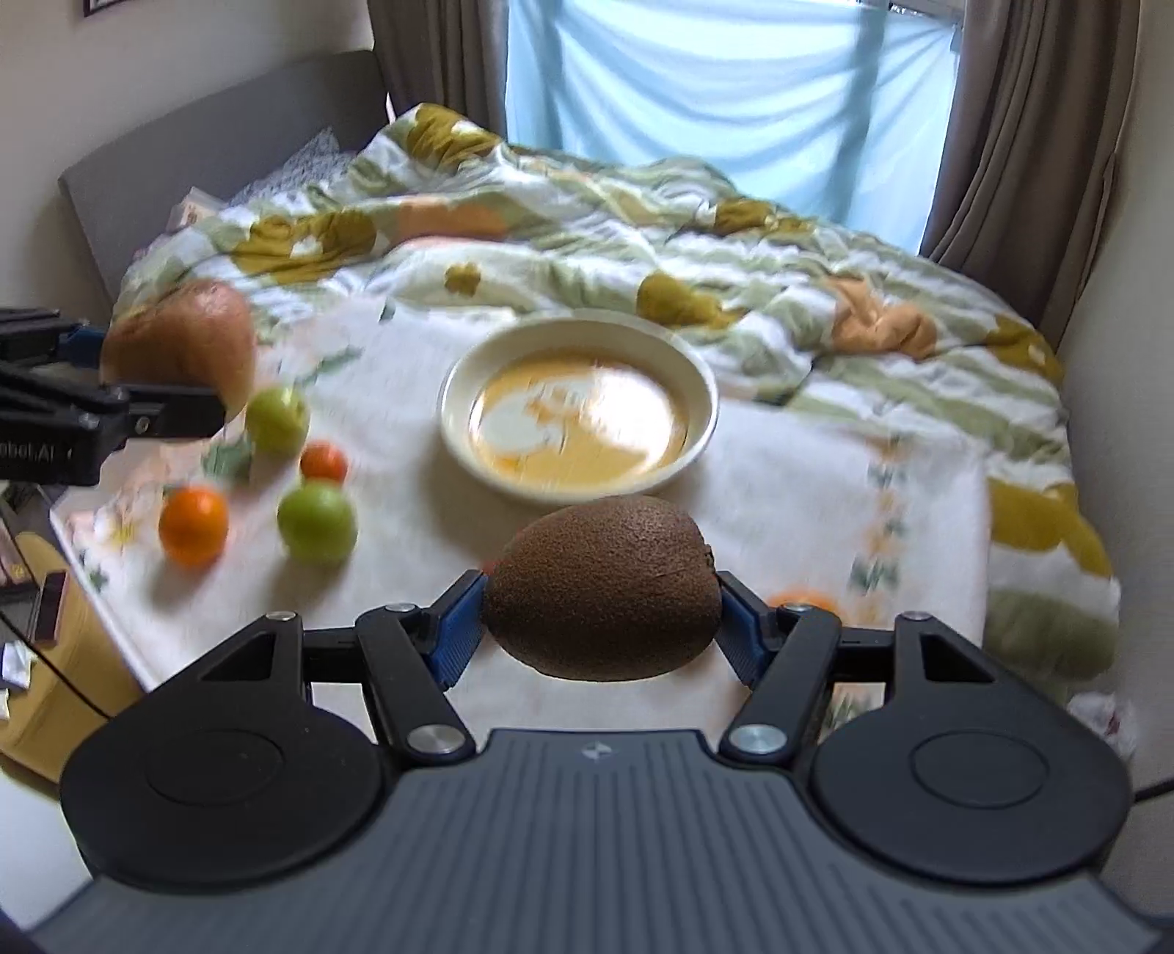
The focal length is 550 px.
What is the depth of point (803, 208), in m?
1.35
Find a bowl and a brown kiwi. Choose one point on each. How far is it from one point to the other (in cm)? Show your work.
Bowl: pixel (613, 339), depth: about 44.7 cm
Brown kiwi: pixel (605, 591), depth: about 11.2 cm
Offset across the image: about 12.3 cm
Depth offset = 44.7 - 11.2 = 33.5 cm
Distance = sqrt(offset across the image^2 + depth offset^2) = sqrt(12.3^2 + 33.5^2) = 35.7 cm
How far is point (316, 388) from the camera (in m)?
0.43
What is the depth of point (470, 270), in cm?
85.6
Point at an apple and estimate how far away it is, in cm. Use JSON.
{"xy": [315, 514], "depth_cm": 29.1}
